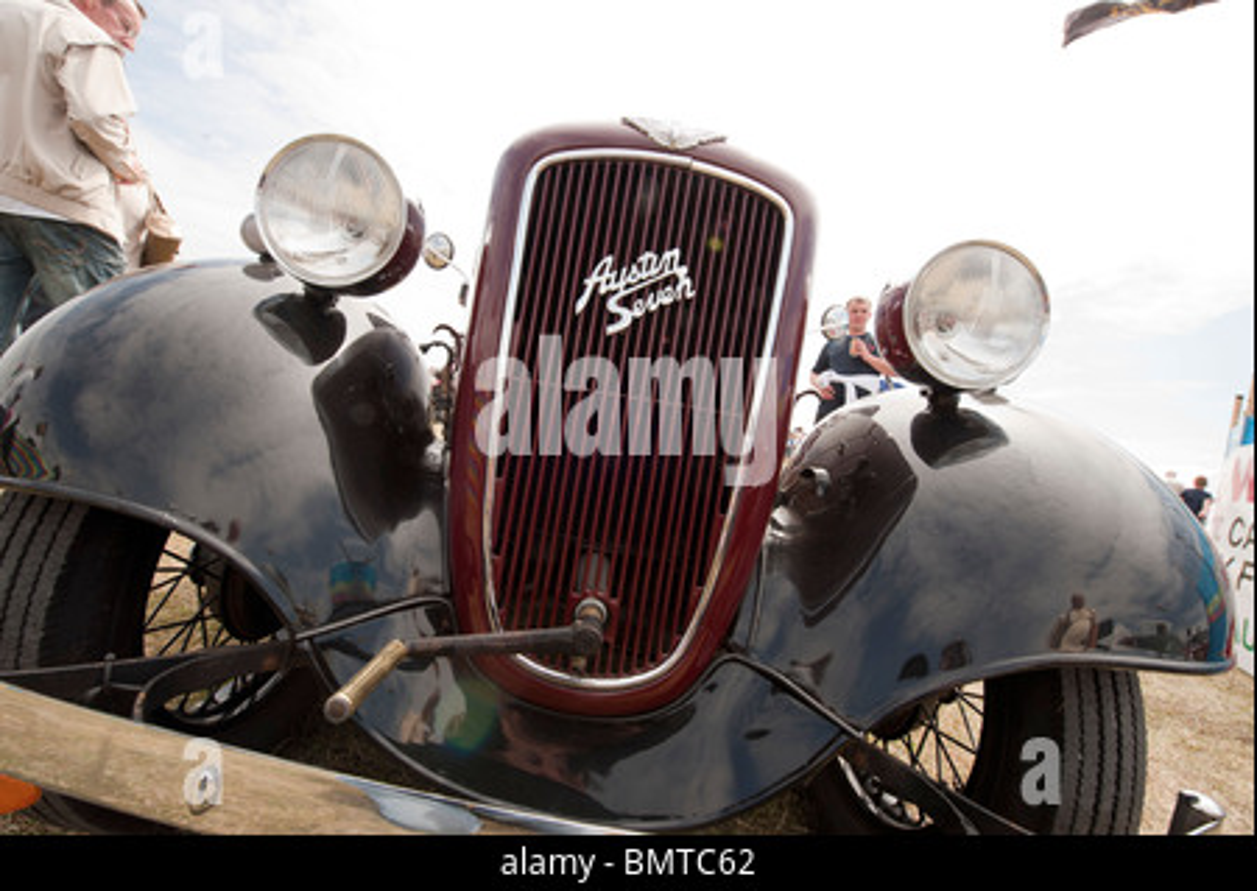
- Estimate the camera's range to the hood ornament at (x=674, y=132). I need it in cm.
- Somewhere near 89.3 cm.
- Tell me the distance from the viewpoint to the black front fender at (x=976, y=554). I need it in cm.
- 81.0 cm.
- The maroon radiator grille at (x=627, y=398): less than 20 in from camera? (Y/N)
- N.
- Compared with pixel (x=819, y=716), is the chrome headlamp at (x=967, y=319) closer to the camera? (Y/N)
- N.
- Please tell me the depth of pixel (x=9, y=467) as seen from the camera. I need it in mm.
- That's 793 mm.
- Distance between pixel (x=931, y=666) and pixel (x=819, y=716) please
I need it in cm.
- It comes to 11.1 cm.
